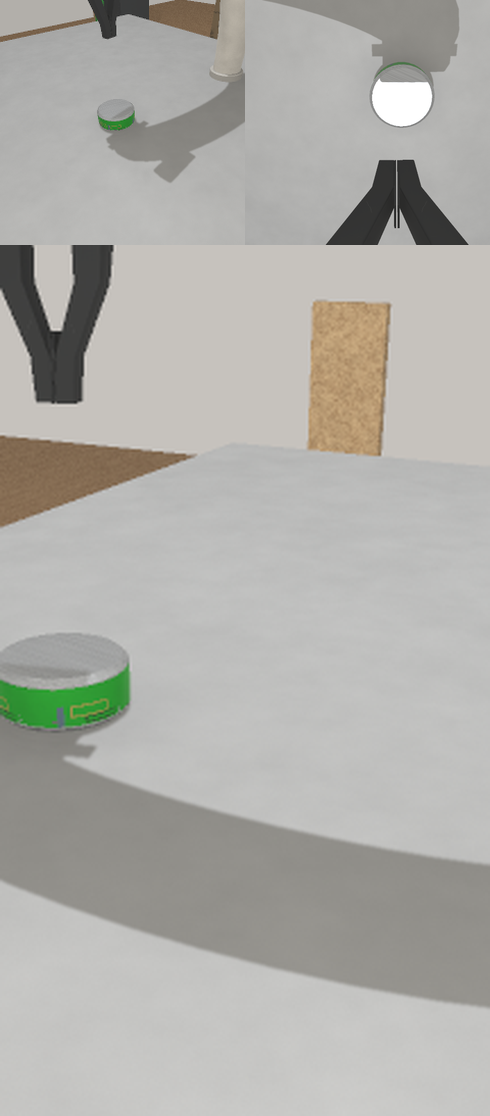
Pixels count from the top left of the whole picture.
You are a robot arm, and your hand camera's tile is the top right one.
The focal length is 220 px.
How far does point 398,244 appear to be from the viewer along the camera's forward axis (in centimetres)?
42.3

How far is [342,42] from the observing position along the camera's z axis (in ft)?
0.973

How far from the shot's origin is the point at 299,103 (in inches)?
13.26

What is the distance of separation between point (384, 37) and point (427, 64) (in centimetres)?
6.8

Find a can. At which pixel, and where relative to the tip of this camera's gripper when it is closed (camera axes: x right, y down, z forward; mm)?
(402, 95), offset (25, -66, 137)

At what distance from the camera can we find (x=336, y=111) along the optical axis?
334mm

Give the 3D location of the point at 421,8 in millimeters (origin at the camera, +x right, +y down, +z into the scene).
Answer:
(68, -143, 269)

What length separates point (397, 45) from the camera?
289mm

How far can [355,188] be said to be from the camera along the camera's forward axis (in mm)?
383

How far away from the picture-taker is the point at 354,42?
294mm

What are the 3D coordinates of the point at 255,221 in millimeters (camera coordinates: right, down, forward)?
(-202, 182, 435)

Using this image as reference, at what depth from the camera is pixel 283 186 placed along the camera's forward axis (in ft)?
1.305

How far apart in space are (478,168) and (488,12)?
23.3 cm
